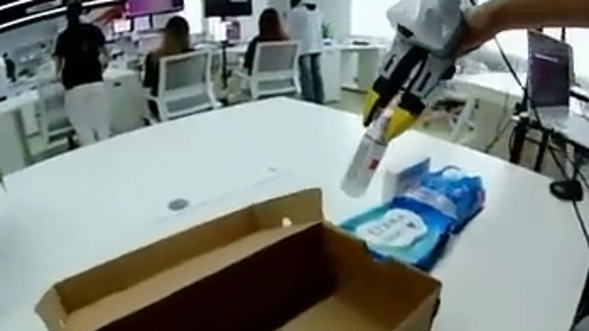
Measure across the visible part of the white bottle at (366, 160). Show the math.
True size ≈ 11.7 cm
Opposite edges: (350, 195), (388, 113)
Apparent size = √((388 − 350)² + (195 − 113)²) = 90 px
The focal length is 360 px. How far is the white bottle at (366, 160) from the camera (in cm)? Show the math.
Depth = focal length × true size / apparent size = 360 × 11.7 / 90 = 46.8 cm
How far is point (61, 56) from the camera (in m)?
1.997
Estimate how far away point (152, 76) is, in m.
2.357
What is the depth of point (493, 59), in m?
3.945
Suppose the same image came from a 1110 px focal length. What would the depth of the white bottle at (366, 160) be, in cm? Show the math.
Depth = focal length × true size / apparent size = 1110 × 11.7 / 90 = 144.3 cm
